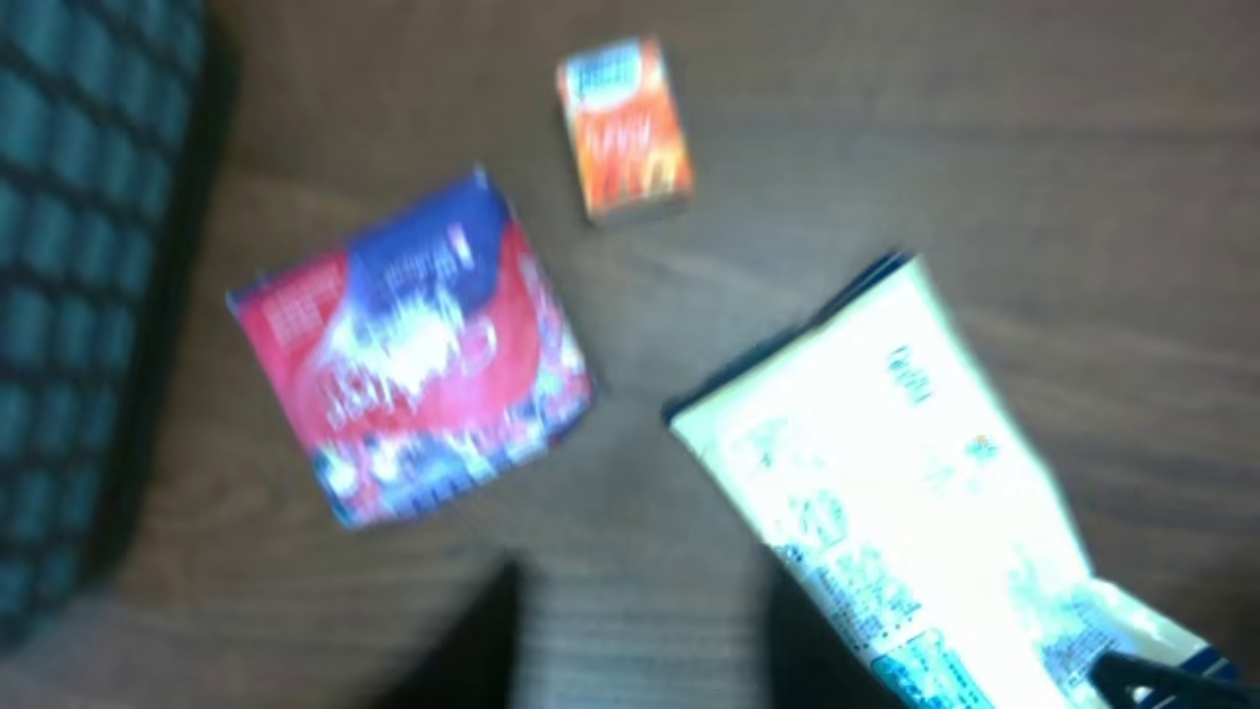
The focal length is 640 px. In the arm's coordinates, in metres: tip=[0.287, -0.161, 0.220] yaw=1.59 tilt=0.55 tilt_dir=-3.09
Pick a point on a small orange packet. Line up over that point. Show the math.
Small orange packet: at (623, 121)
Going straight down, the gripper lands at: (637, 464)
Error right in the picture ≈ -0.009 m
Error up in the picture ≈ 0.164 m
Picture right, in the arm's axes = (cos(yaw), sin(yaw)) = (cos(1.59), sin(1.59)) = (-0.019, 1.000)
Picture up, in the arm's axes = (-sin(yaw), cos(yaw)) = (-1.000, -0.019)
Move = error right × picture right + error up × picture up = -0.009 × (-0.019, 1.000) + 0.164 × (-1.000, -0.019) = (-0.164, -0.012) m
Target = tip + move = (0.287, -0.161) + (-0.164, -0.012) = (0.123, -0.173) m
Distance to move = √((-0.164)² + (-0.012)²) = 0.164 m
Lined up before moving (within 0.02 m)? 0.164 ≥ 0.02, so no
